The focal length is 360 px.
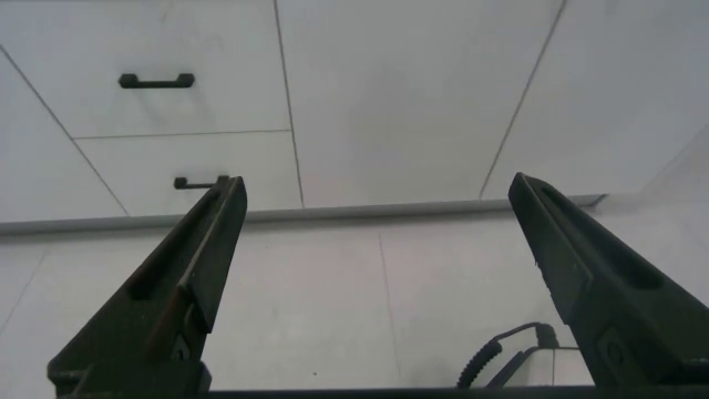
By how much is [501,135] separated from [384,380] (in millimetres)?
514

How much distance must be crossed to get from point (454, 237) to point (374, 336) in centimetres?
32.1

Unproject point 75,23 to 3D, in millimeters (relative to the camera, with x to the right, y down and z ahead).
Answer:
(-355, -236, 460)

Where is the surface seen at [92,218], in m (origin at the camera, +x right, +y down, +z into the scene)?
(-0.590, 0.028, 0.819)

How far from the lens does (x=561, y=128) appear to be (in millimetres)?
688

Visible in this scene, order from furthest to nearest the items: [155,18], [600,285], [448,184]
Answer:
[448,184], [155,18], [600,285]

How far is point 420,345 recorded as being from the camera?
71.8cm

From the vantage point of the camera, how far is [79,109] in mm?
554

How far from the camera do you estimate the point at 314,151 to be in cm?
66.6

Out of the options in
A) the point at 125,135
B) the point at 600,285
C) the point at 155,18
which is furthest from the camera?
the point at 125,135

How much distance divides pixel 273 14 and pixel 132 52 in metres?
0.20

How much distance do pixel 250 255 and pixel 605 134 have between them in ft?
2.60

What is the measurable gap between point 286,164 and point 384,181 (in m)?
0.20

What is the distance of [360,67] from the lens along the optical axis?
0.54m

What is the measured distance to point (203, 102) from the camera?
0.56m

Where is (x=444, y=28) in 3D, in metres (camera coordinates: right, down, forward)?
(0.134, -0.255, 0.512)

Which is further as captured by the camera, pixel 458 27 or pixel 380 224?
pixel 380 224

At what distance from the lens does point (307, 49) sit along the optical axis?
0.51 metres

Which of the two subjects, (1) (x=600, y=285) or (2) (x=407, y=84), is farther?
(2) (x=407, y=84)

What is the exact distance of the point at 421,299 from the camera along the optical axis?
77.8cm

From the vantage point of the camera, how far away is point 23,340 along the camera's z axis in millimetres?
691

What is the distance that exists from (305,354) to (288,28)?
568mm
